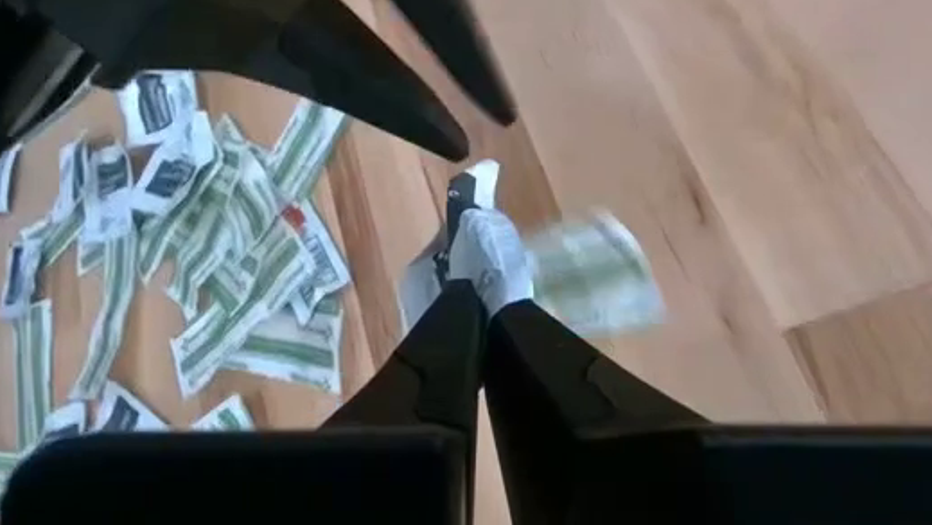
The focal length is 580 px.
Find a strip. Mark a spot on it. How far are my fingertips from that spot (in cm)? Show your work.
Where the fingertips would meet: pixel (486, 301), depth ~ 10.9 cm
Strip: pixel (105, 342), depth ~ 30.1 cm
Forward = object depth - fingertip depth = 30.1 - 10.9 = 19.2 cm
Right of the fingertips ~ -18.0 cm
Down from the fingertips ~ 5.5 cm
Distance = sqrt(forward**2 + right**2 + down**2) = sqrt(19.2**2 + (-18.0)**2 + 5.5**2) = 26.9 cm
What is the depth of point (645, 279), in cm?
17.8
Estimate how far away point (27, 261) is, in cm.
35.6
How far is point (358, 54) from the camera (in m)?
0.133
